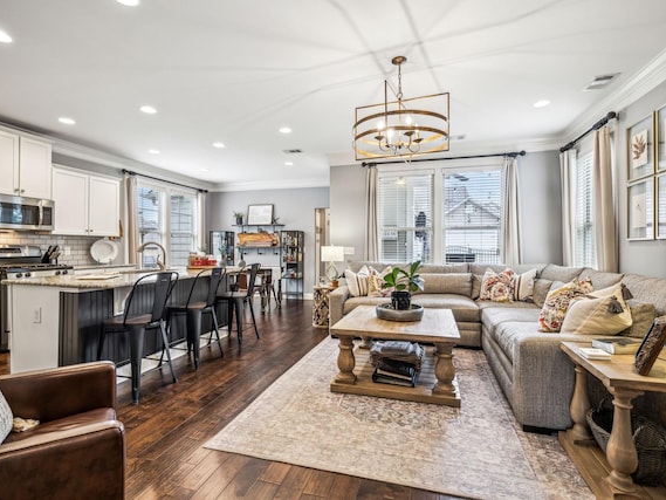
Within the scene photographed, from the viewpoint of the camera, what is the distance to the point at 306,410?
262 cm

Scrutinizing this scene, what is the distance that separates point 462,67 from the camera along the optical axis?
3.15 meters

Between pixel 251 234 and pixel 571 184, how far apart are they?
6.30 meters

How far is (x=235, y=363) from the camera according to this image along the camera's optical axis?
12.1 ft

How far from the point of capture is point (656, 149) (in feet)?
10.0

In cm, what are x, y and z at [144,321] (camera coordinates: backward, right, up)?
(-294, -155, -59)

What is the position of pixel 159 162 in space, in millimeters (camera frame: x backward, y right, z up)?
(-6568, -3187, 1614)

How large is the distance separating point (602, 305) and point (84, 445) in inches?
114

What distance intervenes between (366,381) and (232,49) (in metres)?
2.93

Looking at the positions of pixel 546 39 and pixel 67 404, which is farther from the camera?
pixel 546 39

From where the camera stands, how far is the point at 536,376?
233 cm

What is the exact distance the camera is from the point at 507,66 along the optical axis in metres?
3.14

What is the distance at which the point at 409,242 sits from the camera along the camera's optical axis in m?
5.94

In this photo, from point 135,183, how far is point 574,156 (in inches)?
272

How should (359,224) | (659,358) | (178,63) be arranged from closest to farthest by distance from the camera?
(659,358) → (178,63) → (359,224)

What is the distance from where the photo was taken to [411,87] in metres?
3.55

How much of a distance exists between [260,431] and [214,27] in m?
2.80

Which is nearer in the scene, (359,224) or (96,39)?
(96,39)

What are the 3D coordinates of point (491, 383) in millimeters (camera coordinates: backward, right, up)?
(-3142, 1380, -1166)

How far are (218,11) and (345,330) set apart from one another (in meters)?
2.46

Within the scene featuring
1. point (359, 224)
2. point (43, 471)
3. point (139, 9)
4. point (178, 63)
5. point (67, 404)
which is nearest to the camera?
point (43, 471)

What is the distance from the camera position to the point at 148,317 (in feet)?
10.0

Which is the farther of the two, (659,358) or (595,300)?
(595,300)
